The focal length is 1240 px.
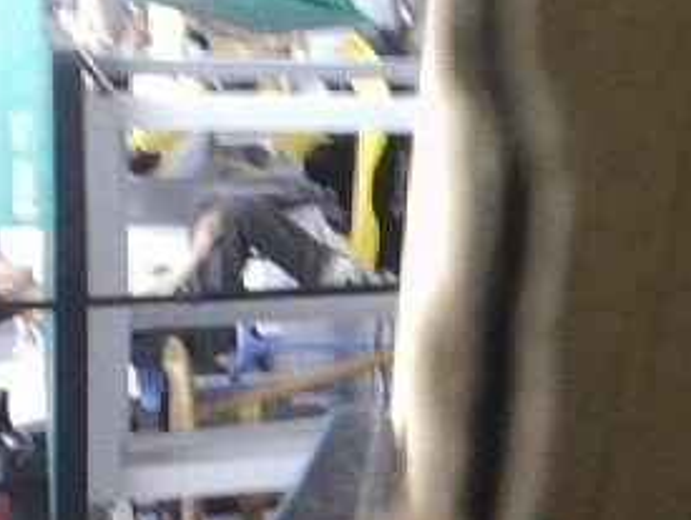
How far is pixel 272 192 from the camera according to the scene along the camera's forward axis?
13.296 feet

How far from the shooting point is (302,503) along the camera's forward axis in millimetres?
99

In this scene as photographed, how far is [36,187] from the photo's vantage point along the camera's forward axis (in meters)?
2.220

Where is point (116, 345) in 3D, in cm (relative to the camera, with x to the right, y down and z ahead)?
(-36.5, 13.5, 202.8)

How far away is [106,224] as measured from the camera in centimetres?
196.8

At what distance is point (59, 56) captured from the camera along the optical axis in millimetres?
1812

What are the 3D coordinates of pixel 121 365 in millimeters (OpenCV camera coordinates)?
(-360, 169, 2048)

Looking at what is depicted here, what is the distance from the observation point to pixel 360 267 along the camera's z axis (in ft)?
12.103

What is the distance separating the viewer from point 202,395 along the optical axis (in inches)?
151.29

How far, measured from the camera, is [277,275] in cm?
408.5

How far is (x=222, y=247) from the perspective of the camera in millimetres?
4288

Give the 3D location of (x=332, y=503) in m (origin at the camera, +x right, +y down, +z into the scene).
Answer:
(-0.001, 0.019, 0.097)
